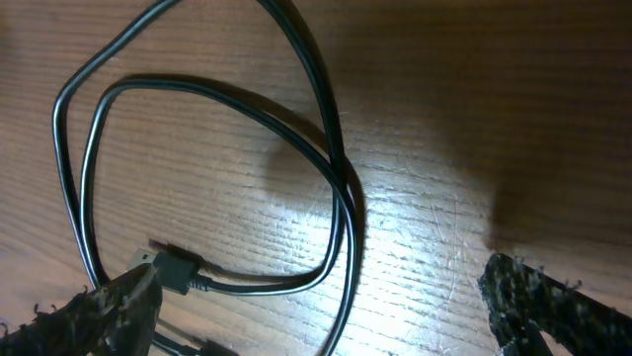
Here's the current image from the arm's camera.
Which is farther away in this picture, the spot at pixel (137, 332) or the spot at pixel (205, 163)? Answer: The more distant is the spot at pixel (205, 163).
Tell me the distance from the camera to the spot at pixel (260, 210). Answer: That's 13.2 centimetres.
Are the camera and the spot at pixel (420, 309) separated by more than 30 centimetres? Yes or no? Answer: no
Say the depth of the spot at pixel (365, 49). Answer: 10.1 centimetres or so.
Range to the spot at pixel (538, 119)? Answer: Depth: 9.0 centimetres.
Guess how far the spot at pixel (446, 217) is from the lens. Answer: That's 10.7 centimetres.
Checking: how far is the spot at pixel (446, 217) from the spot at pixel (205, 163)? Answer: Estimated: 9.6 centimetres.
